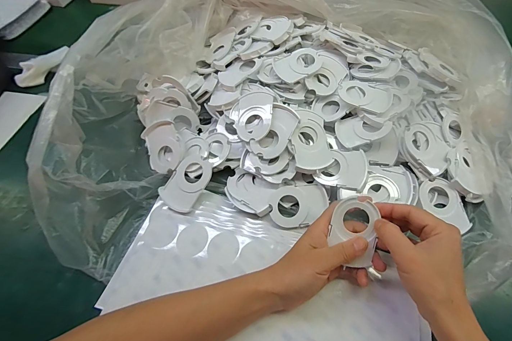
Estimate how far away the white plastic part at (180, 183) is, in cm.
40.1
